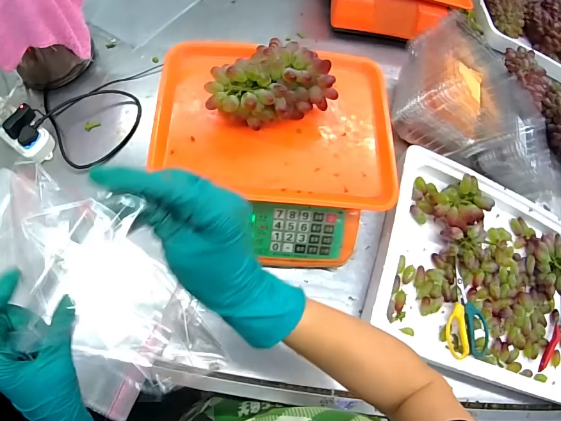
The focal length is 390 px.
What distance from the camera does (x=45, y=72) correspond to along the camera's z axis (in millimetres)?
576

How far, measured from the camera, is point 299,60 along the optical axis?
1.430 ft

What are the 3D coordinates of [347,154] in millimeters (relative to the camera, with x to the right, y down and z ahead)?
(85, -71, 487)

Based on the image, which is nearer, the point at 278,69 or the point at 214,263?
the point at 214,263

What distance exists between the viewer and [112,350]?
1.485ft

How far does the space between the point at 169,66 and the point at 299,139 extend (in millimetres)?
199

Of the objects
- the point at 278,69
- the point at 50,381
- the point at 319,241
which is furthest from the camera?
the point at 319,241

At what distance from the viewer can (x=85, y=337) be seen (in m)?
0.452

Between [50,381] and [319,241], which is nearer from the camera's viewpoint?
[50,381]

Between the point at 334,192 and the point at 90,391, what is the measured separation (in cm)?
40.6

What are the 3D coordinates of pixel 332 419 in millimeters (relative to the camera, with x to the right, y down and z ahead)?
(39, 135, 233)

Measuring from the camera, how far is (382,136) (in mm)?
495

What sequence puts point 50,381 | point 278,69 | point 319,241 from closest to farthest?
1. point 50,381
2. point 278,69
3. point 319,241

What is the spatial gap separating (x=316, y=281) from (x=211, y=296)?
0.327 m

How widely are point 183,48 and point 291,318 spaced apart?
0.412m

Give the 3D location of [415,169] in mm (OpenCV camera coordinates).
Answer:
(208, -66, 577)

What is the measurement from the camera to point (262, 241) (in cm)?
50.5

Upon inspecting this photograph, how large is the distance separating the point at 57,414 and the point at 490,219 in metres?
0.664

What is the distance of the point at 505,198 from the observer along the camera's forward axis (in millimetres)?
587

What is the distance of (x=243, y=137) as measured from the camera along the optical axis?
1.559ft

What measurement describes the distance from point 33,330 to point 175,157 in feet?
0.937

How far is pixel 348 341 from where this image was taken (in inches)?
10.94
